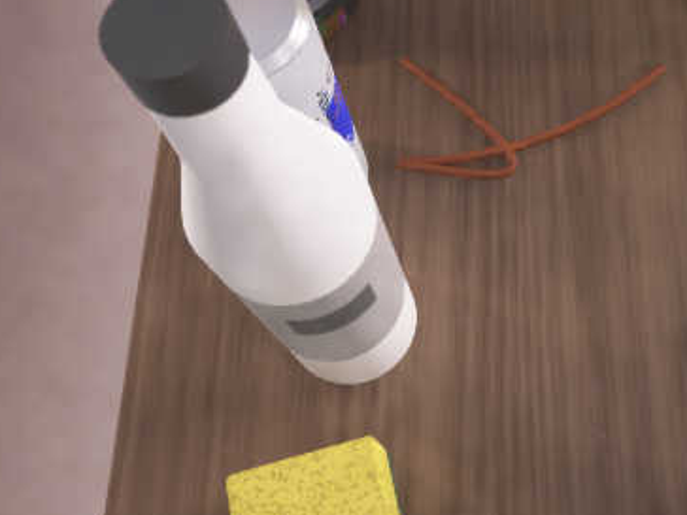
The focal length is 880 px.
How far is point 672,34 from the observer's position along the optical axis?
442 millimetres

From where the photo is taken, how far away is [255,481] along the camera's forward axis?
36.5 centimetres

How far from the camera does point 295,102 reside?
343 millimetres

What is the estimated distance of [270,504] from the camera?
1.182 ft

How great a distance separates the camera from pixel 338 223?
278 mm

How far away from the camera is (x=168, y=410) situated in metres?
0.422

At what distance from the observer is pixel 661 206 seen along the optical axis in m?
0.409

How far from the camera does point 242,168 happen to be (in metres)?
0.244

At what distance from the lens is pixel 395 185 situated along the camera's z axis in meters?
0.441
